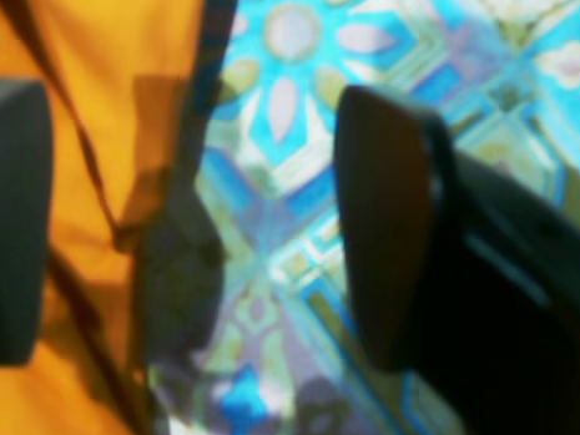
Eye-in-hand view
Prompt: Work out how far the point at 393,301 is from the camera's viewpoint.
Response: approximately 9.7 centimetres

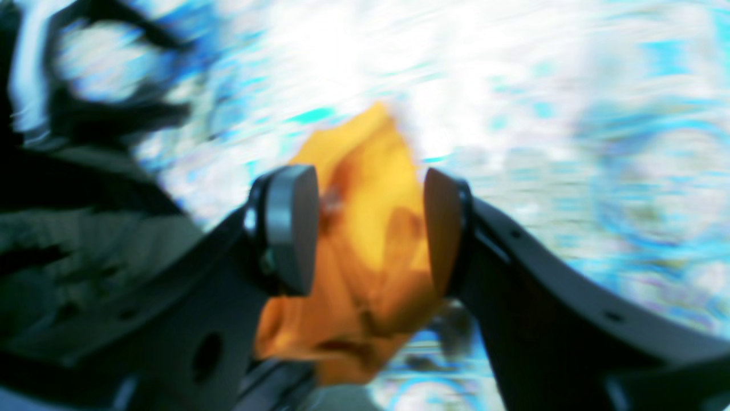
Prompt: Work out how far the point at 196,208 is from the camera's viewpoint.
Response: approximately 37.3 centimetres

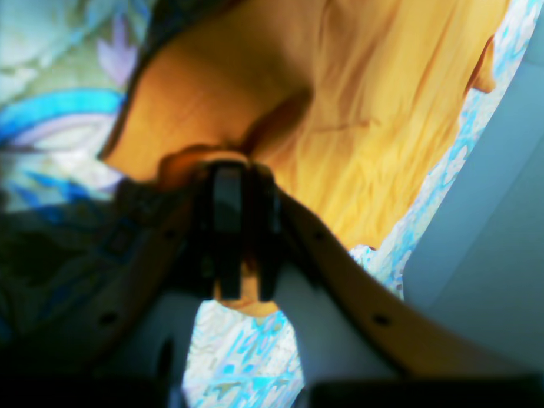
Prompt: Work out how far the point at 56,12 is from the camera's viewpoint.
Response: approximately 6.6 centimetres

